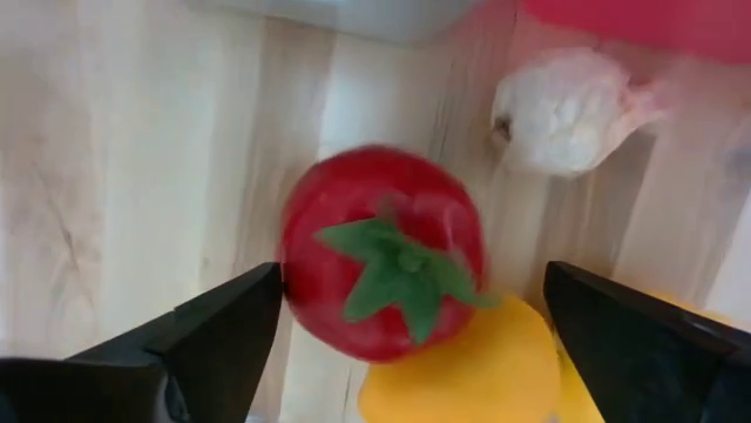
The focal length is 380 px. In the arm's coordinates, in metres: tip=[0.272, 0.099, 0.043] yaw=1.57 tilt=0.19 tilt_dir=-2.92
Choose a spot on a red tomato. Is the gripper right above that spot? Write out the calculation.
Red tomato: pixel (373, 176)
Going straight down, the gripper lands at: (414, 281)
Gap right in the picture ~ -0.011 m
Gap up in the picture ~ 0.031 m
Picture right, in the arm's axes = (cos(yaw), sin(yaw)) = (cos(1.57), sin(1.57)) = (0.001, 1.000)
Picture up, in the arm's axes = (-sin(yaw), cos(yaw)) = (-1.000, 0.001)
Move = gap right * picture right + gap up * picture up = -0.011 * (0.001, 1.000) + 0.031 * (-1.000, 0.001) = (-0.031, -0.011) m
New position = tip + move = (0.272, 0.099) + (-0.031, -0.011) = (0.241, 0.088) m
Length of the move = sqrt((-0.031)**2 + (-0.011)**2) = 0.033 m
Lined up (within 0.02 m)? 0.033 >= 0.02, so no
